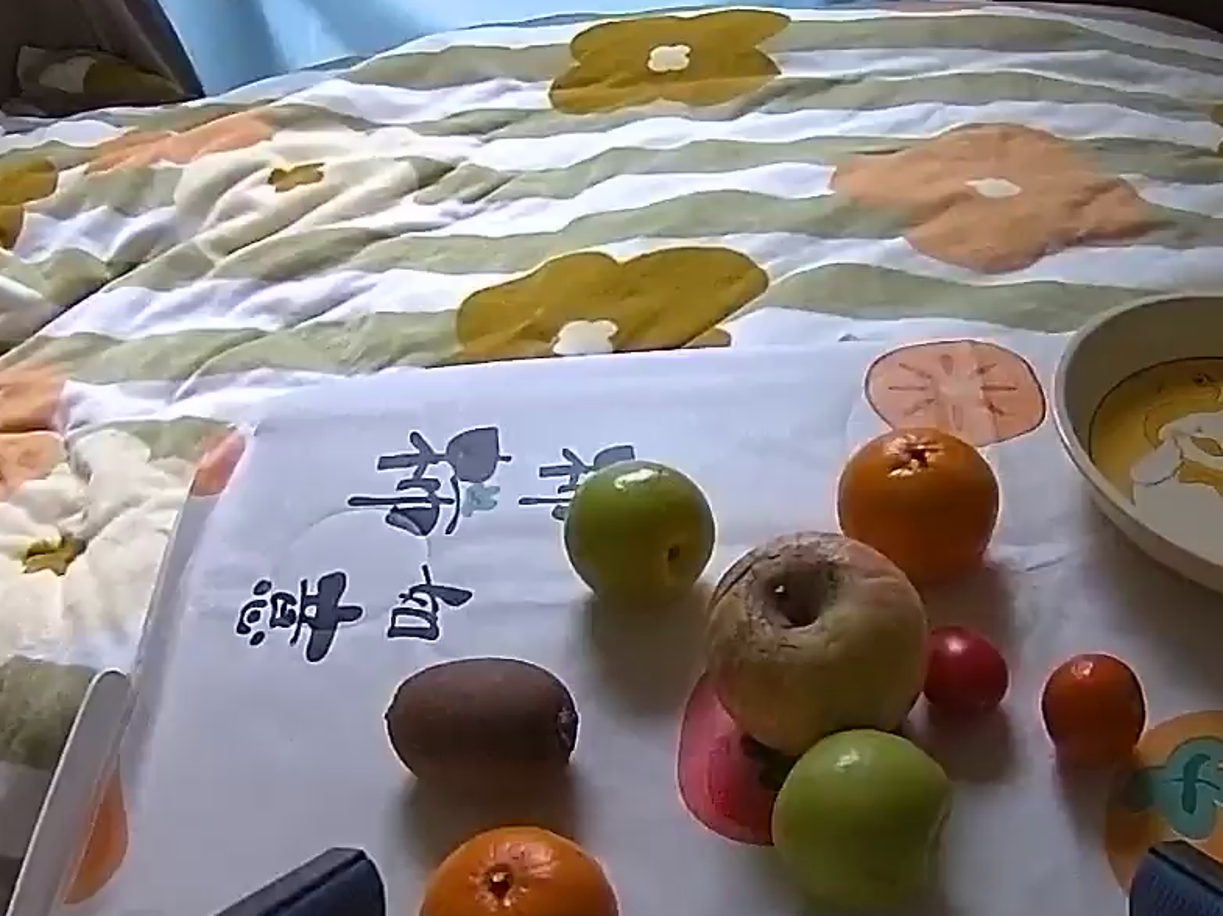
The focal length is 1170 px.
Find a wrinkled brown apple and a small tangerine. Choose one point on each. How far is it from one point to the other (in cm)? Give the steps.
Wrinkled brown apple: at (815, 641), depth ≈ 35.3 cm
Small tangerine: at (1091, 711), depth ≈ 36.7 cm
Difference across the image ≈ 9.4 cm
Depth difference = 36.7 − 35.3 = 1.4 cm
Distance = √(difference across the image² + depth difference²) = √(9.4² + 1.4²) = 9.5 cm
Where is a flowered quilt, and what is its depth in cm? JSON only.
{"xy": [620, 201], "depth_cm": 104.4}
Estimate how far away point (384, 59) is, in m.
1.29
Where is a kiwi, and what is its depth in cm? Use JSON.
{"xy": [483, 718], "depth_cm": 36.8}
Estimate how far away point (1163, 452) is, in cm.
48.2
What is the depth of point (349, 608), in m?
0.45
